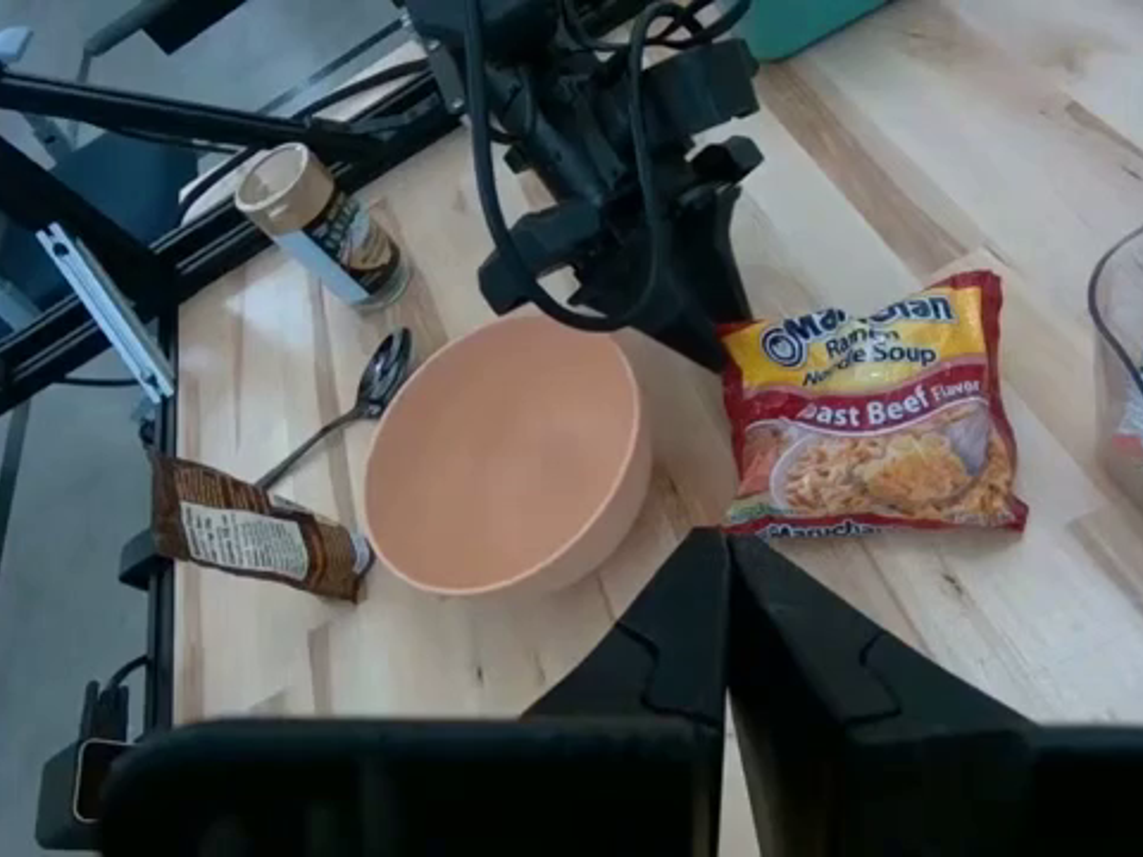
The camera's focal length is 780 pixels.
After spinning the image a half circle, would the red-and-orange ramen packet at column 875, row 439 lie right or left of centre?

left

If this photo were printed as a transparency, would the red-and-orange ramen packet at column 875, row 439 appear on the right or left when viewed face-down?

left

